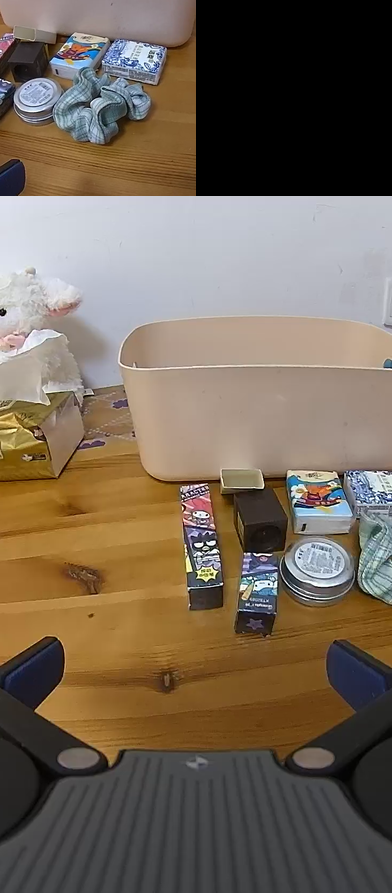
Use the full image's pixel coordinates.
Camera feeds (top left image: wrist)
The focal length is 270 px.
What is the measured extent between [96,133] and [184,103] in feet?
0.346

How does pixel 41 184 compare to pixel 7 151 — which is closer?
pixel 41 184

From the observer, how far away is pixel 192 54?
33.7 centimetres

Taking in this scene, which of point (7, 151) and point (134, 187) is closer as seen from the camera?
point (134, 187)

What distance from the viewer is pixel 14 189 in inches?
4.57

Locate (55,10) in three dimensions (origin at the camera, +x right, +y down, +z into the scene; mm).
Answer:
(-55, -109, 335)

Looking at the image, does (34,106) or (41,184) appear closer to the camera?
(41,184)

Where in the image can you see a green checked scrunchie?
(101, 110)

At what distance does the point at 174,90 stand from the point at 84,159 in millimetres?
126

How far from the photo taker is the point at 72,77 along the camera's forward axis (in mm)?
312

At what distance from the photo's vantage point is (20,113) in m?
0.270

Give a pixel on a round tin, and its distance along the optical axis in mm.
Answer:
(38, 100), 269 mm

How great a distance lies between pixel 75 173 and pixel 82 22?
0.623ft

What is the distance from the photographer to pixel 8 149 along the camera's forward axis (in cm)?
25.5

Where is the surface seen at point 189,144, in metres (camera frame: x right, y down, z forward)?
(0.084, 0.043, 0.246)

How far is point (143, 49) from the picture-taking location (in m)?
0.310

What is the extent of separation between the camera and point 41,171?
237mm

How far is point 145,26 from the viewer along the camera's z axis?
1.043 feet

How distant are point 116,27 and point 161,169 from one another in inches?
7.13
